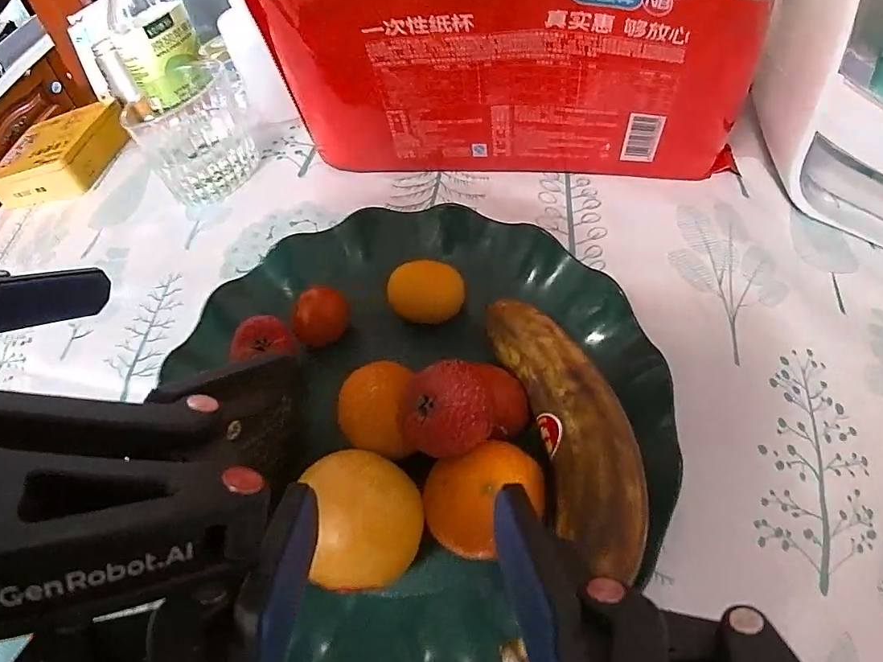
Which side of the brown banana, left or right in the camera view, faces away from the small red tomato at (320, 320)?
[a] left
[b] right
=> [b]
If you average the pixel positions of the small red tomato at (320, 320) and the brown banana, is the result to the right or left of the small red tomato at (320, 320)?
[a] right
[b] left
=> [a]
Which statement about distance from the camera is true: the brown banana is nearer or the small red tomato at (320, 320) is nearer?
[a] the brown banana is nearer
[b] the small red tomato is nearer
=> [a]
